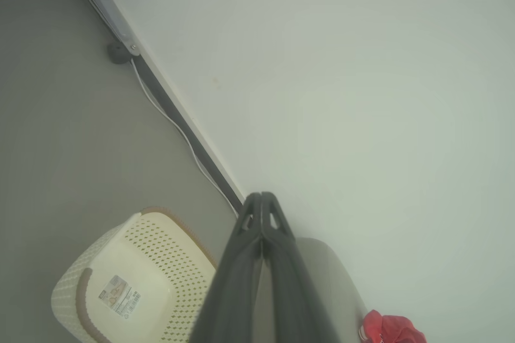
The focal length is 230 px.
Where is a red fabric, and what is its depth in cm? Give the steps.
Location: (389, 329)
Edges: (363, 326), (413, 326)
Span in the image = 413 − 363 = 50 px
True span ≈ 13.1 cm
Distance from the camera = focal length × true span ÷ span in the image = 230 × 13.1 ÷ 50 = 60.3 cm
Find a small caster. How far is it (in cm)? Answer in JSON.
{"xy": [119, 56], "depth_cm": 63.7}
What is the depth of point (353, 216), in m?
0.88
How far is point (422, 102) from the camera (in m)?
0.62
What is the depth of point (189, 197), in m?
0.75
